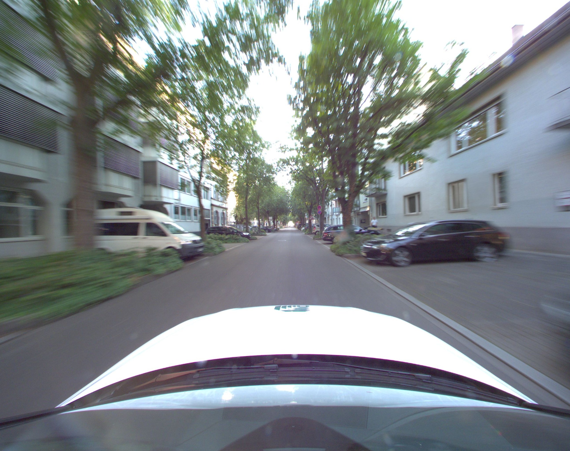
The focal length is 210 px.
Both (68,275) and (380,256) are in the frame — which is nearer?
(68,275)

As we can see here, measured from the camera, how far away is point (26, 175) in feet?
25.8

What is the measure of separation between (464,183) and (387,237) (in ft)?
23.8

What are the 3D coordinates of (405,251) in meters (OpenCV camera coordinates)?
(3.88, 0.89, 7.11)

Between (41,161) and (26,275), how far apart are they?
6722 millimetres

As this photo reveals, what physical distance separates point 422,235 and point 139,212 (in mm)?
11335

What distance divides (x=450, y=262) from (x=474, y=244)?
2.87 feet

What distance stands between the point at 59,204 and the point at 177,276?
838 centimetres

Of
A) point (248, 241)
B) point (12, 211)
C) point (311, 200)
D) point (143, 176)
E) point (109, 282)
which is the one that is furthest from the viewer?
point (311, 200)

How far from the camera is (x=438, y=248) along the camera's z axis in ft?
23.1

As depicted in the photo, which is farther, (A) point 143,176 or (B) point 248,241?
(B) point 248,241

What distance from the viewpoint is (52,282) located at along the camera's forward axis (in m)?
4.12

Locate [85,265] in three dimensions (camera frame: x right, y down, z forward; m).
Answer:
(-4.92, 0.99, 5.16)

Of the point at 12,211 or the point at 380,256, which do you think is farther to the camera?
the point at 12,211

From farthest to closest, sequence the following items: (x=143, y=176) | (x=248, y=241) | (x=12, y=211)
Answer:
(x=248, y=241) → (x=143, y=176) → (x=12, y=211)

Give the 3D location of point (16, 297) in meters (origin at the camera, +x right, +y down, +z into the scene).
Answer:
(-4.87, 1.28, 3.81)

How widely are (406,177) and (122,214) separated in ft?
59.8

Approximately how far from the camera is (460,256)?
7135mm

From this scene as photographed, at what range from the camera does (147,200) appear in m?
15.6

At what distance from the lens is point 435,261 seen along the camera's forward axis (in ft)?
25.0

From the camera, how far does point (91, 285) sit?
15.2 feet

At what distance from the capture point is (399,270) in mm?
6478

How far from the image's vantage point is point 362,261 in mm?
8449
